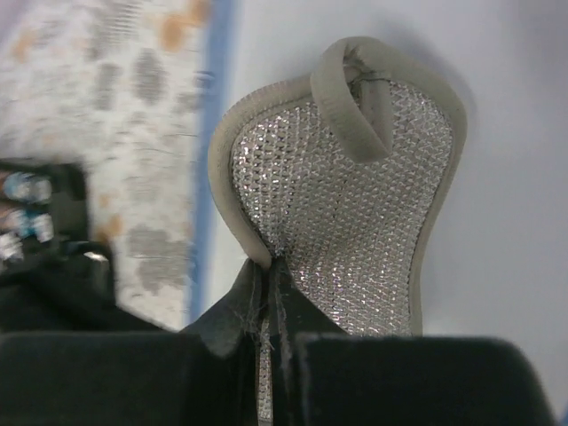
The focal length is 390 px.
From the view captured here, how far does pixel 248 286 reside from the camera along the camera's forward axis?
10.9cm

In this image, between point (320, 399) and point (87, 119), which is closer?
point (320, 399)

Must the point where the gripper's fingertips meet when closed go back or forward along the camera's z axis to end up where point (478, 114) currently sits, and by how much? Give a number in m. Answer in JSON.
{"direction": "forward", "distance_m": 0.089}

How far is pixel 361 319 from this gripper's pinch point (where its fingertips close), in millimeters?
47

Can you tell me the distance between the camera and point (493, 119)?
0.770 ft

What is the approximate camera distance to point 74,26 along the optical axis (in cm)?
49.5

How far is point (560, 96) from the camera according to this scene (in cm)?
21.5

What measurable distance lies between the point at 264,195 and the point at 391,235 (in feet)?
0.188

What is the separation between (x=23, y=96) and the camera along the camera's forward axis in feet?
2.001

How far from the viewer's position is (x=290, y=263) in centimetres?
13.9

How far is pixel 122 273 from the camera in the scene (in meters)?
0.499

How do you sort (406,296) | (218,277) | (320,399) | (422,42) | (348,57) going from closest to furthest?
(320,399), (348,57), (406,296), (422,42), (218,277)

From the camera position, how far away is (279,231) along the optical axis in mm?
132

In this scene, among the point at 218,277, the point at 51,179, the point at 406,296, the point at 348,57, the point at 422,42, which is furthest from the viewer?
the point at 51,179

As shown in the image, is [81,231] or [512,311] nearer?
[512,311]

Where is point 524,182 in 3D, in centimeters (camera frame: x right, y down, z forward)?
(14.1, -1.8, 23.0)

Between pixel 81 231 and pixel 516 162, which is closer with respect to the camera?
pixel 516 162

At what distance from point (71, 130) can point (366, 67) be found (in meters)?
0.522

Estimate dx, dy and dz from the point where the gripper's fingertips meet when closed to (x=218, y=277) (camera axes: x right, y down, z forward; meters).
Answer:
(-0.060, 0.046, 0.243)

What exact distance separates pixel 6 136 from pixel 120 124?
1.229 ft

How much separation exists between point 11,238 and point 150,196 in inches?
11.96

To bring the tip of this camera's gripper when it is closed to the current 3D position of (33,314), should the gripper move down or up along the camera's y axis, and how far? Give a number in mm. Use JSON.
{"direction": "down", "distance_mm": 20}

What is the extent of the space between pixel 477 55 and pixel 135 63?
13.86 inches

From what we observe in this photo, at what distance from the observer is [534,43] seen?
21.9 centimetres

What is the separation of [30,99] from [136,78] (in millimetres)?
294

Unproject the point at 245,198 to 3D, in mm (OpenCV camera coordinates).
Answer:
(-13, -5, 125)

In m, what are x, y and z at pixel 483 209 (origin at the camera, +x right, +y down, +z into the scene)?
(0.124, -0.002, 0.244)
